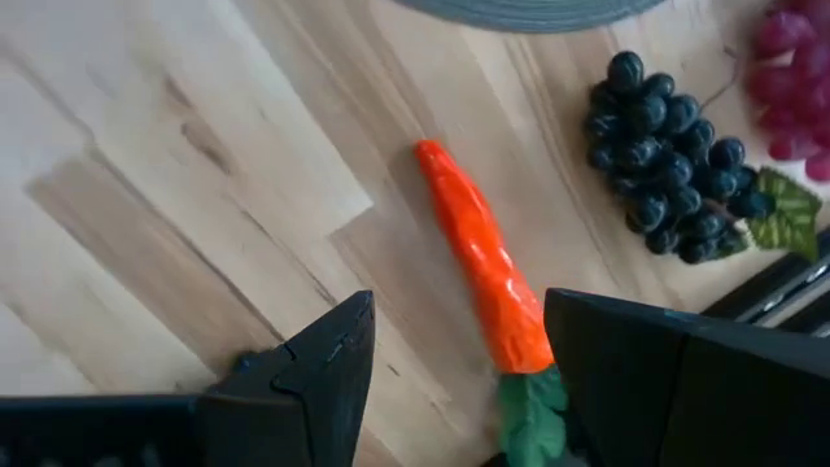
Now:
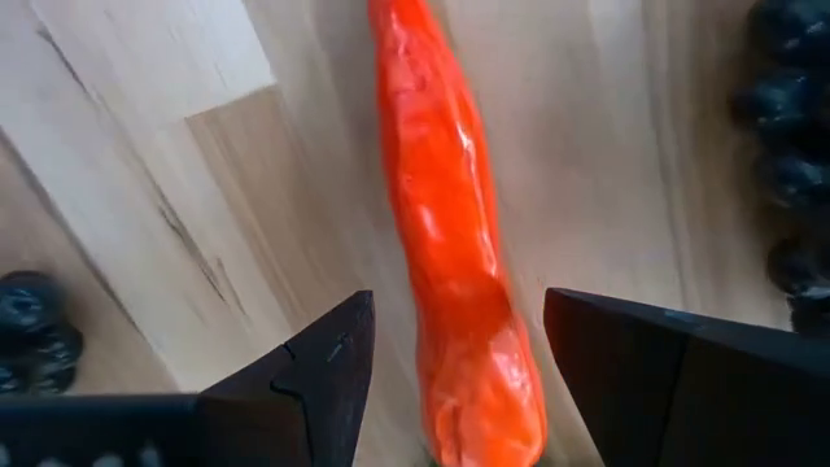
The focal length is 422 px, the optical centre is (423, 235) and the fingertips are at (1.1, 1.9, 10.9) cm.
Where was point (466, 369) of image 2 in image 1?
[513, 315]
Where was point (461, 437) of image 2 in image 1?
[519, 351]
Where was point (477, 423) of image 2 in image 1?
[525, 340]
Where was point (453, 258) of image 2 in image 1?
[491, 264]
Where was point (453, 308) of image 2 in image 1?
[499, 287]
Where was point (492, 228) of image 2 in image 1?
[504, 245]
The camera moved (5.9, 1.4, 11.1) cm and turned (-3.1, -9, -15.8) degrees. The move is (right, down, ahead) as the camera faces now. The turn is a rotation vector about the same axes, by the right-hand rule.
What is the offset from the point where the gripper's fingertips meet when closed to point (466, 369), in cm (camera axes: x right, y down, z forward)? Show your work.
In image 1: (513, 315)
Lens distortion: small
Corrected for the turn = (513, 315) rotated by (3.1, 9, 15.8) degrees = (560, 326)
Disparity in x = 560 − 466 = 94 px
Pixels from centre = 560 − 423 = 137 px
Depth = (focal length × move right − pixels from centre × move ahead) ÷ disparity = (422 × 5.9 − 137 × 11.1) ÷ 94 = (2489.8 − 1520.7) ÷ 94 = 969.1 ÷ 94 = 10.3 cm
Right of the camera = (x − centre x) × depth ÷ focal length = (466 − 423) × 10.3 ÷ 422 = 1.0 cm
Down from the camera = (y − centre y) × depth ÷ focal length = (369 − 235) × 10.3 ÷ 422 = 3.3 cm
Offset = (right, down, depth) − fingertips = (1.0, 3.3, 10.3) − (1.1, 1.9, 10.9) = (-0.1, 1.4, -0.6) cm
Would closing now pinch that exact spot? maybe
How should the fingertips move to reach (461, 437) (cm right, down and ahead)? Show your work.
In image 1: (519, 351)
Lens distortion: small
Corrected for the turn = (519, 351) rotated by (3.1, 9, 15.8) degrees = (555, 363)
Disparity in x = 555 − 461 = 94 px
Pixels from centre = 555 − 423 = 132 px
Depth = (focal length × move right − pixels from centre × move ahead) ÷ disparity = (422 × 5.9 − 132 × 11.1) ÷ 94 = (2489.8 − 1465.2) ÷ 94 = 1024.6 ÷ 94 = 10.9 cm
Right of the camera = (x − centre x) × depth ÷ focal length = (461 − 423) × 10.9 ÷ 422 = 1.0 cm
Down from the camera = (y − centre y) × depth ÷ focal length = (437 − 235) × 10.9 ÷ 422 = 5.2 cm
Offset = (right, down, depth) − fingertips = (1.0, 5.2, 10.9) − (1.1, 1.9, 10.9) = (-0.1, 3.3, 0.0) cm
Would closing now pinch that exact spot? no
